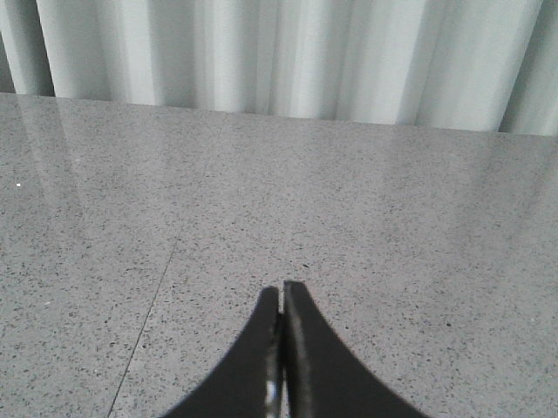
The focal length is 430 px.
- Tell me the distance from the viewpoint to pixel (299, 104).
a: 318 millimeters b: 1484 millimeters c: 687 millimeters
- c
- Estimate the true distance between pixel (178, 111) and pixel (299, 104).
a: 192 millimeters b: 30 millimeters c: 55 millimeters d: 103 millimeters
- a
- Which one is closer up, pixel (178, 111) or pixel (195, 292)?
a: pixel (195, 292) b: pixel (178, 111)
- a
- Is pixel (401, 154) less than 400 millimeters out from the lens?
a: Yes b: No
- b
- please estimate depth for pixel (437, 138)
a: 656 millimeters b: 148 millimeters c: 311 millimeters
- a
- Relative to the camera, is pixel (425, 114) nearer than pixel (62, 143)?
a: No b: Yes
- a
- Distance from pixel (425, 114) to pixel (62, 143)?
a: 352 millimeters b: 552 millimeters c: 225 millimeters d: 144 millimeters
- b
